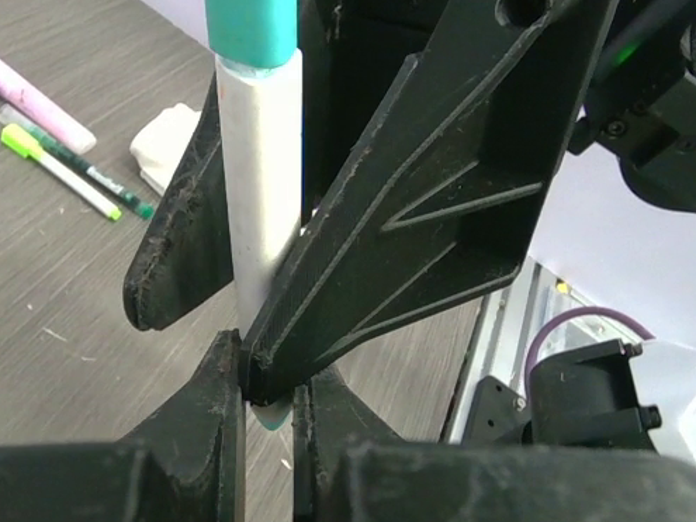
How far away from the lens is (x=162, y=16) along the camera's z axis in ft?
2.080

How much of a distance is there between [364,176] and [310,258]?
0.66 inches

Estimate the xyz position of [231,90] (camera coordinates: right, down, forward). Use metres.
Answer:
(-0.016, -0.024, 0.084)

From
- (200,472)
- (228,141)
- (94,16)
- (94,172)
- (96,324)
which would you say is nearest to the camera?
(200,472)

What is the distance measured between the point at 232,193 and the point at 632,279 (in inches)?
26.01

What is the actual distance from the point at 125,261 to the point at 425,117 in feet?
1.189

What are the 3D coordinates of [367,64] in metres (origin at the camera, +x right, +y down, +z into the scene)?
(0.004, -0.046, 0.145)

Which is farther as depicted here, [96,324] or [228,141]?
[96,324]

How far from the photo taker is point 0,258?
373mm

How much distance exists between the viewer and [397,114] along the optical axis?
0.106 metres

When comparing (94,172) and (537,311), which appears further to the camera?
(537,311)

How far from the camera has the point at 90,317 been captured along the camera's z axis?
1.255 ft

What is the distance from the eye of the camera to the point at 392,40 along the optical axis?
0.141 m

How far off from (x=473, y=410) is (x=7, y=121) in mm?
431

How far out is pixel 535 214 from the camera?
138 mm

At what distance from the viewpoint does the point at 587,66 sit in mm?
116

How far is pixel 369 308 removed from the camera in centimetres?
12.3

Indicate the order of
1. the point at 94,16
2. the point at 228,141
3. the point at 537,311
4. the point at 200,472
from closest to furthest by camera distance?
the point at 200,472
the point at 228,141
the point at 94,16
the point at 537,311

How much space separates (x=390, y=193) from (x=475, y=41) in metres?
0.028

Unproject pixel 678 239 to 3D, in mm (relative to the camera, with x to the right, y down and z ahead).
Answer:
(321, -20, 635)

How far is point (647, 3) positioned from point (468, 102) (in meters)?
0.118

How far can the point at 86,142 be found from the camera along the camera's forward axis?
1.498ft

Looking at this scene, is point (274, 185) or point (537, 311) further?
point (537, 311)
